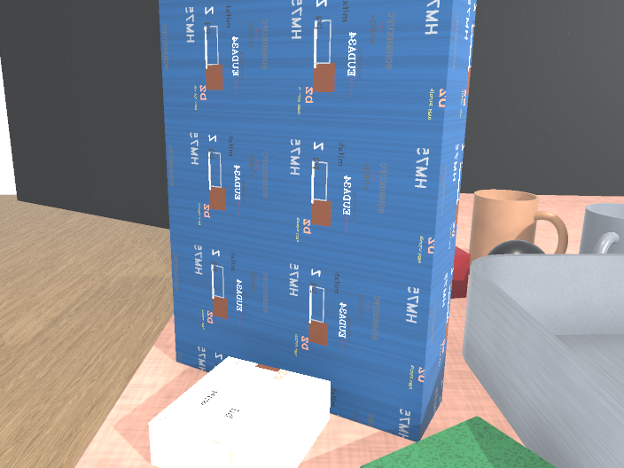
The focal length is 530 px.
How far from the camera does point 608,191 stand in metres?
2.465

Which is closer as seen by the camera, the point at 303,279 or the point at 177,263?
the point at 303,279

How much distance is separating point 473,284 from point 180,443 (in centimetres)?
24.1

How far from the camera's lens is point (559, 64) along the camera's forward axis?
244.4 centimetres

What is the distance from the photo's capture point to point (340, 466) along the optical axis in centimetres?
30.7

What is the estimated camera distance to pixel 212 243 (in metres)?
0.372

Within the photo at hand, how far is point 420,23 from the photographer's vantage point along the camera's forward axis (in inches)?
10.66

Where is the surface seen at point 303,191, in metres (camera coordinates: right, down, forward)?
(-0.005, -0.026, 0.327)

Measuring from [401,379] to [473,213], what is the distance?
33.9 cm

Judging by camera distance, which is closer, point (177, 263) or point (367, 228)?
point (367, 228)

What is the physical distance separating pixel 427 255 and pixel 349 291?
5.6cm

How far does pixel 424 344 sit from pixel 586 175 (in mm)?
2528

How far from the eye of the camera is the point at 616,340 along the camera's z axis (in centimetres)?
46.2

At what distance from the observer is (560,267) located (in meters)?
0.454

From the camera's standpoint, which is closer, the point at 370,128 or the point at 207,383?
the point at 370,128

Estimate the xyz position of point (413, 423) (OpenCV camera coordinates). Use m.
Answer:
(0.062, 0.115, 0.326)

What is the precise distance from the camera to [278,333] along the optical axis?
361 millimetres

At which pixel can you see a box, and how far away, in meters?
(320, 176), 0.319 meters
